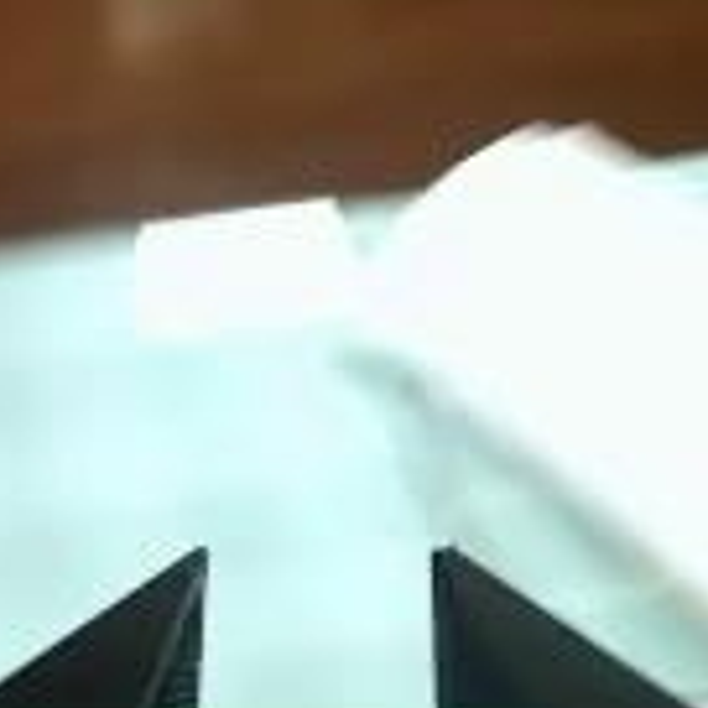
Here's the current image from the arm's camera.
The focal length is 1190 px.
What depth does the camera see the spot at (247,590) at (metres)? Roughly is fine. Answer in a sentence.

Along the camera's viewing axis, the spot at (247,590) is 0.44 meters out.

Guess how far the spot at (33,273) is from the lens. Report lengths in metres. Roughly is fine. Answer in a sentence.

From where the picture was taken, the spot at (33,273) is about 0.51 meters away.

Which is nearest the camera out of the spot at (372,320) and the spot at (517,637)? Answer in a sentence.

Of the spot at (372,320) and the spot at (517,637), the lower depth value goes to the spot at (517,637).

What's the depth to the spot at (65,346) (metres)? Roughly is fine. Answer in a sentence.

Seen from the camera, the spot at (65,346) lies at a depth of 0.49 meters.

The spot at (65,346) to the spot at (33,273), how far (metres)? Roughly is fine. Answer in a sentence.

The distance of the spot at (65,346) from the spot at (33,273) is about 0.04 meters.

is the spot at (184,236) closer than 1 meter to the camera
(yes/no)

Yes.

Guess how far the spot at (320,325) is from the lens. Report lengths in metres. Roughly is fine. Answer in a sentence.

From where the picture was taken, the spot at (320,325) is about 0.51 meters away.

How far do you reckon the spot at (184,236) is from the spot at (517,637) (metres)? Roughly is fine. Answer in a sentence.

The estimated distance from the spot at (517,637) to the spot at (184,236) is 0.40 meters.

